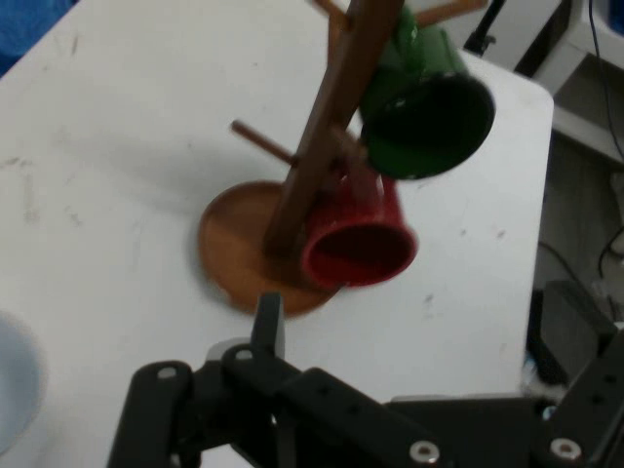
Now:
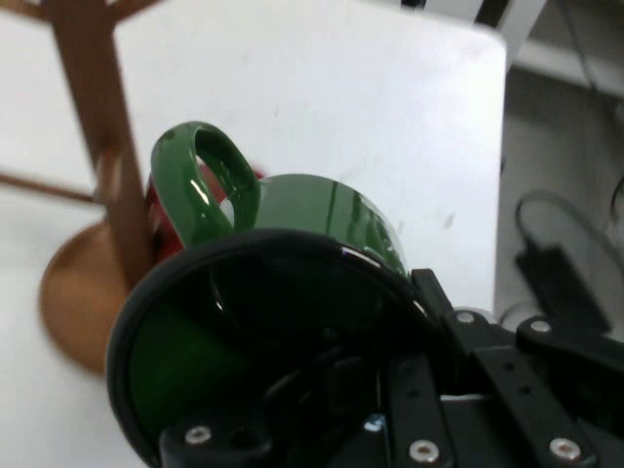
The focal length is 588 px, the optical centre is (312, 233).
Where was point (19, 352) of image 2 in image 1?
[177, 273]
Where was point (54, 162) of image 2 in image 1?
[203, 135]
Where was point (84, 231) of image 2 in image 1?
[231, 191]
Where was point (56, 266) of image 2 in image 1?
[209, 214]
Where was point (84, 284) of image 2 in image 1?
[231, 231]
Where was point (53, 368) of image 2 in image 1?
[202, 289]
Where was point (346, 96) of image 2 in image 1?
hidden
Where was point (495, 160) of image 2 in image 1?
[540, 194]
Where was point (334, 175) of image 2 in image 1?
[415, 183]
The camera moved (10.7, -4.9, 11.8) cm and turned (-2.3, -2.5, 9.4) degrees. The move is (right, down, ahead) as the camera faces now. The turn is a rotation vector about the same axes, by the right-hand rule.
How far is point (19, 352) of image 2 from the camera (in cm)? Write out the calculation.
Same point in image 1: (177, 273)
Lens distortion: small
With the camera's turn undone = (177, 273) rotated by (2.3, 2.5, -9.4) degrees = (210, 268)
Parallax in x = 210 - 19 = 191 px
Pixels from centre = 210 - 312 = -102 px
Depth = (focal length × move right - pixels from centre × move ahead) / parallax = (588 × 10.7 - (-102) × 11.8) / 191 = (6291.6 - (-1203.6)) / 191 = 7495.2 / 191 = 39.2 cm
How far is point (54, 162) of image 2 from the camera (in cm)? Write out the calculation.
Same point in image 1: (203, 135)
Lens distortion: small
With the camera's turn undone = (203, 135) rotated by (2.3, 2.5, -9.4) degrees = (212, 129)
Parallax in x = 212 - 54 = 158 px
Pixels from centre = 212 - 312 = -100 px
Depth = (focal length × move right - pixels from centre × move ahead) / parallax = (588 × 10.7 - (-100) × 11.8) / 158 = (6291.6 - (-1180)) / 158 = 7471.6 / 158 = 47.3 cm
